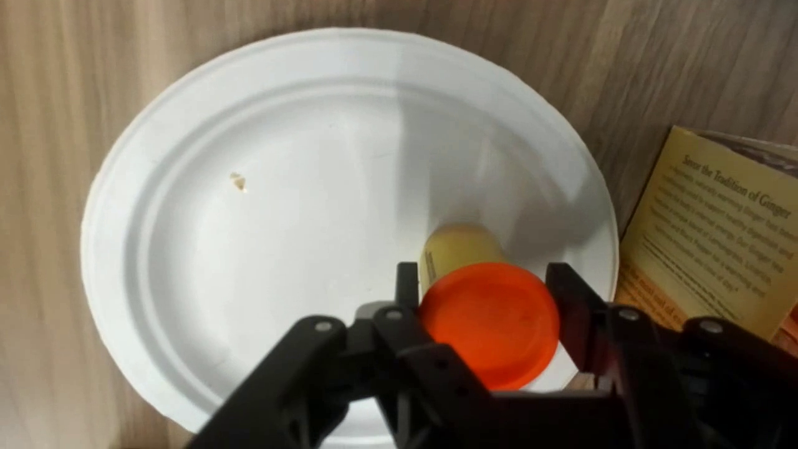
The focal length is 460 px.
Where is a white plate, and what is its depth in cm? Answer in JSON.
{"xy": [386, 138], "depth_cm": 17.8}
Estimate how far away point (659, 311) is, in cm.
17.0
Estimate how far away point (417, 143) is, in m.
0.179
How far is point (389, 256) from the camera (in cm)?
20.5
